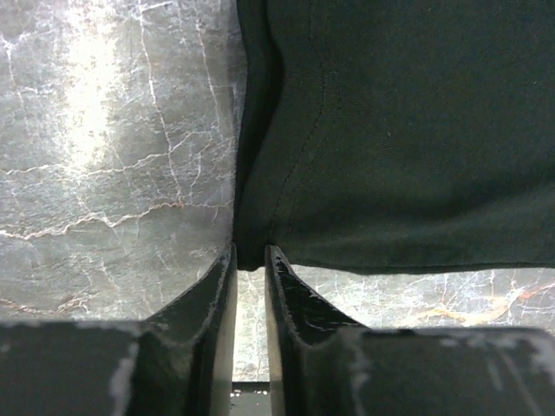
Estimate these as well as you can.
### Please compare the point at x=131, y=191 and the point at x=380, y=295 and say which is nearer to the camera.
That would be the point at x=131, y=191.

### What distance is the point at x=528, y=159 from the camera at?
Looks like 161 millimetres.

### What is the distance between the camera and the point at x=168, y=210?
Estimated at 136 millimetres.

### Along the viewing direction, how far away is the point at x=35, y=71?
Depth: 107 millimetres.

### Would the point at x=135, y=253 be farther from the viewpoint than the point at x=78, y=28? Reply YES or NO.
YES

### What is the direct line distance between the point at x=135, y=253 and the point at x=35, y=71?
It's about 69 millimetres.

